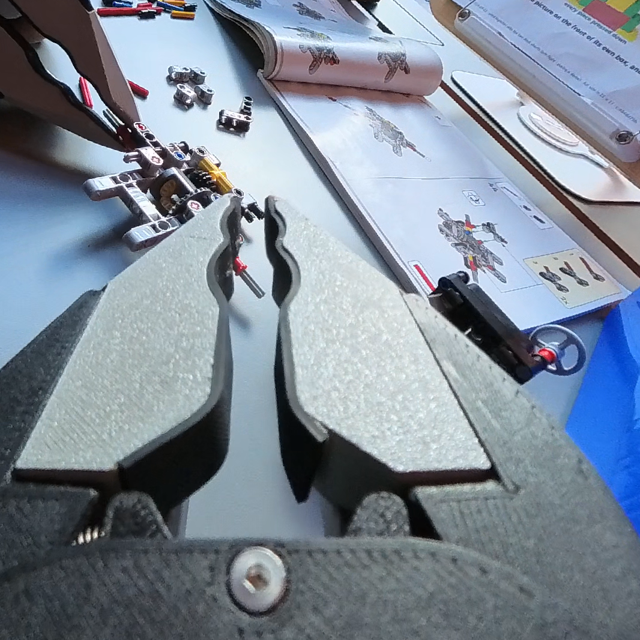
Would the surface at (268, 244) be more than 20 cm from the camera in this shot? No.
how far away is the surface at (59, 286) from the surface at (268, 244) Approximately 11.9 cm.
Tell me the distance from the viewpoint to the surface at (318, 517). Approximately 19.5 cm.
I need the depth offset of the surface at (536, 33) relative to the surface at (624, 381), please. Approximately 18.4 cm.
